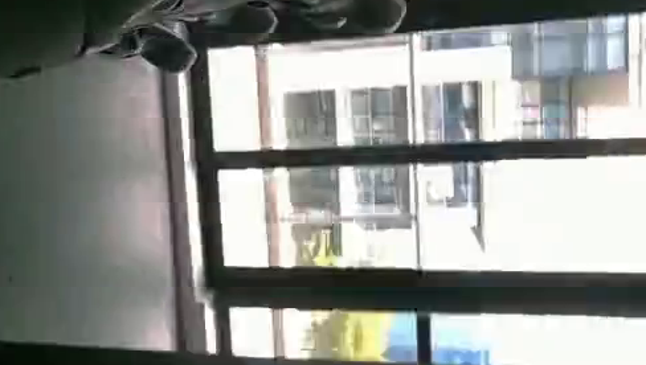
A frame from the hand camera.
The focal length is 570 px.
Q: Depth reading at point (483,251)? Answer in m.
A: 2.05 m.
Q: Depth reading at point (215,205)? Answer in m.
A: 2.23 m.
Q: Depth reading at point (221,126)? Answer in m.
A: 2.19 m.
Q: Depth reading at point (375,290)? Answer in m.
A: 2.05 m.
Q: Depth reading at point (252,94)? Answer in m.
A: 2.17 m.
Q: Depth reading at point (600,27)? Answer in m.
A: 1.94 m.
Q: How far does the camera sit from point (290,197)? Answer in m.
A: 2.18 m.
Q: Taking depth into account, what's the distance between point (600,27) and point (215,205)? Answer in m.
A: 1.50 m.
